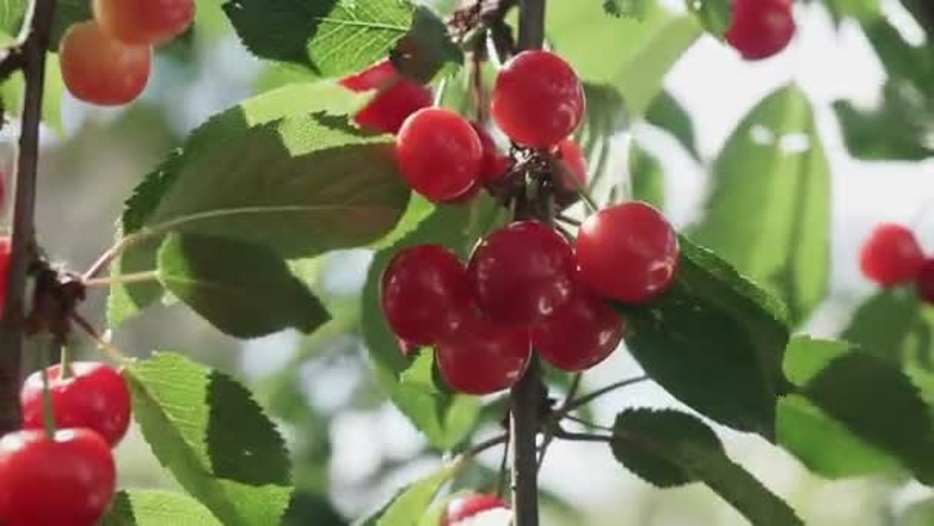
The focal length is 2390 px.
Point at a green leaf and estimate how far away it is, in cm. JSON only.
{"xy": [264, 186], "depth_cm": 43.5}
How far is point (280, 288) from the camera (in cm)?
42.6
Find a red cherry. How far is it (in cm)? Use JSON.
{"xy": [80, 400], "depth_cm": 41.5}
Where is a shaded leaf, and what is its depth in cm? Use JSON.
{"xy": [773, 203], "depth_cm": 63.3}
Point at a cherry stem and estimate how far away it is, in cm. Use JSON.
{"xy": [48, 391], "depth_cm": 40.2}
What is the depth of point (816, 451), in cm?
50.8
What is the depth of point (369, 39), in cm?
45.7
